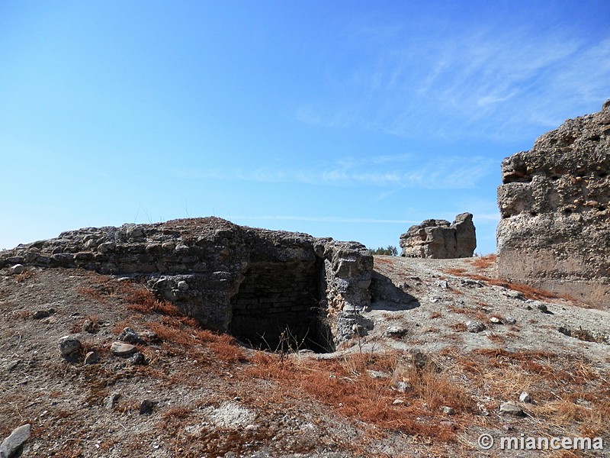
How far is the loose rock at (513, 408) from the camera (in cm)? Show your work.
Edges: (499, 408), (524, 413)
Actual size ≈ 32.1 cm
Apparent size = √((524 − 499)² + (413 − 408)²) = 25 px
Focal length ≈ 400 px
Depth = focal length × actual size ÷ apparent size = 400 × 32.1 ÷ 25 = 513.6 cm
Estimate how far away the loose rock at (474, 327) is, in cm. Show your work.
Edges: (466, 326), (485, 327)
Actual size ≈ 37.9 cm
Apparent size = √((485 − 466)² + (327 − 326)²) = 19 px
Depth = focal length × actual size ÷ apparent size = 400 × 37.9 ÷ 19 = 797.9 cm
